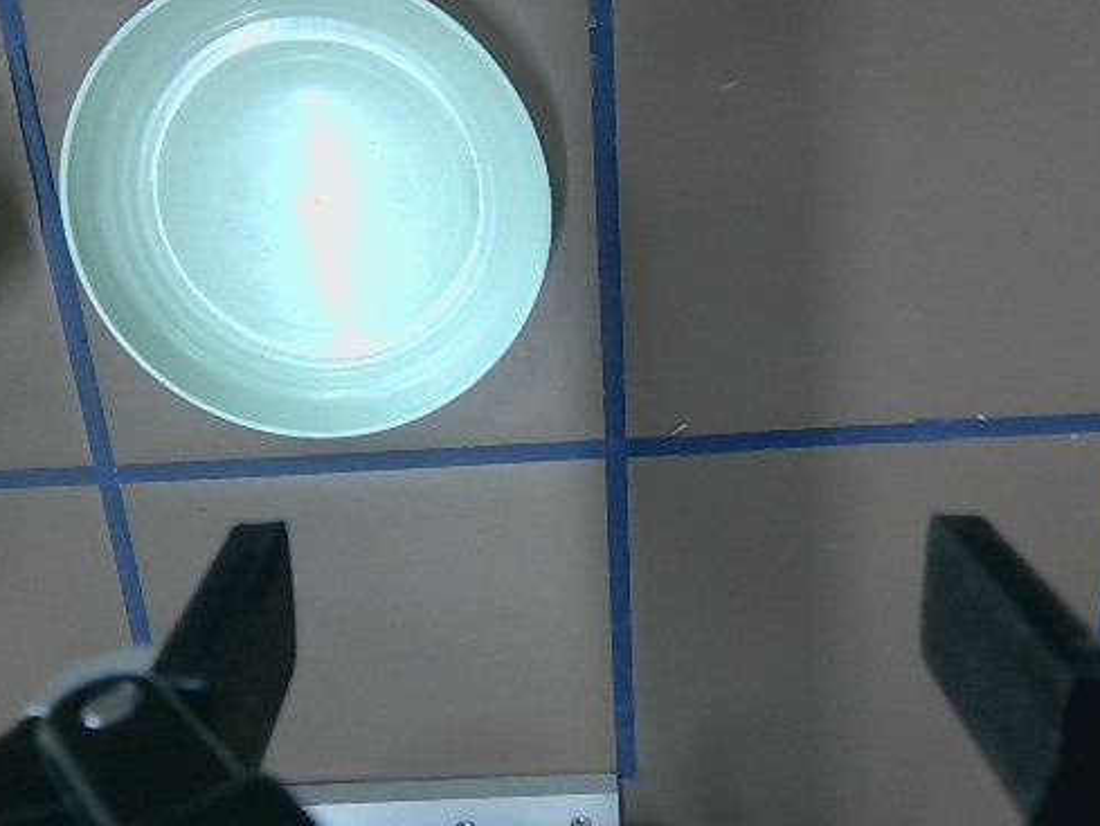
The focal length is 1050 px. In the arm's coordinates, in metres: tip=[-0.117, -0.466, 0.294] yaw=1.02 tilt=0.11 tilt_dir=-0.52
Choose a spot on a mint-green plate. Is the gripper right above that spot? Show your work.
Mint-green plate: pixel (304, 174)
Going straight down, the gripper lands at: (571, 154)
Offset right in the picture ≈ -0.110 m
Offset up in the picture ≈ -0.006 m
Picture right, in the arm's axes = (cos(yaw), sin(yaw)) = (cos(1.02), sin(1.02)) = (0.523, 0.852)
Picture up, in the arm's axes = (-sin(yaw), cos(yaw)) = (-0.852, 0.523)
Move = offset right × picture right + offset up × picture up = -0.110 × (0.523, 0.852) + (-0.006) × (-0.852, 0.523) = (-0.052, -0.097) m
Target = tip + move = (-0.117, -0.466) + (-0.052, -0.097) = (-0.169, -0.563) m
Length of the move = √((-0.052)² + (-0.097)²) = 0.110 m
Lined up (within 0.02 m)? 0.110 ≥ 0.02, so no
